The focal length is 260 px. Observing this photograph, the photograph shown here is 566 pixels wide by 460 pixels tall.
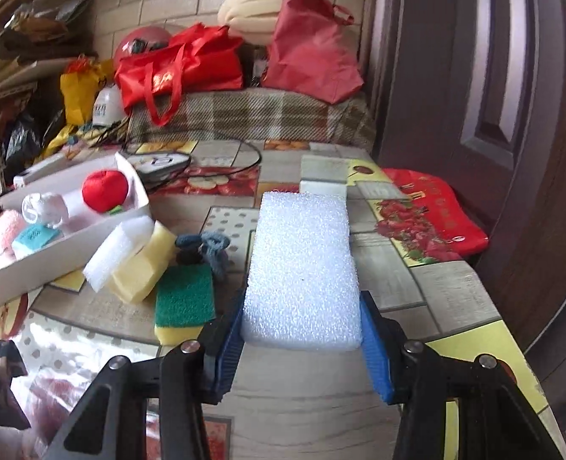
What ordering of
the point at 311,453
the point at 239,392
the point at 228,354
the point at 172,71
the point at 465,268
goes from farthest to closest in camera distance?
the point at 172,71
the point at 465,268
the point at 239,392
the point at 311,453
the point at 228,354

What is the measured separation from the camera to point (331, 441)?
0.109 m

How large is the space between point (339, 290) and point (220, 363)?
5.9 cm

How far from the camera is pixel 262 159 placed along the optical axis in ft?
1.599

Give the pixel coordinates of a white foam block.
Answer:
(303, 268)

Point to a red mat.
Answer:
(432, 213)

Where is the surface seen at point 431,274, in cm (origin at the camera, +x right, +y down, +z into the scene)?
(14.4, 4.4, 22.4)

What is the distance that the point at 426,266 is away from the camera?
0.233 metres

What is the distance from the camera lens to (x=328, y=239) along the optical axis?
12.5 cm

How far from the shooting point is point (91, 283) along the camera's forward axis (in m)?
0.150

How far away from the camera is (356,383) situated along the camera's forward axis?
144 mm

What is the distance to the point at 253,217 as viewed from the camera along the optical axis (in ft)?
1.042

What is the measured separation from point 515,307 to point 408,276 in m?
0.210

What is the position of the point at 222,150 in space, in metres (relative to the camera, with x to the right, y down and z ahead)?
(-0.132, -0.172, 0.536)

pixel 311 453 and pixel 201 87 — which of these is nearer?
pixel 311 453

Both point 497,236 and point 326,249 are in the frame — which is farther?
point 497,236

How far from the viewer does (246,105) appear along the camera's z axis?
2.120ft

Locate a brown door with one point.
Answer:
[517, 112]

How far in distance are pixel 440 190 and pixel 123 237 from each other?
0.683 meters

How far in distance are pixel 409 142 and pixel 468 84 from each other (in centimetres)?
25.5
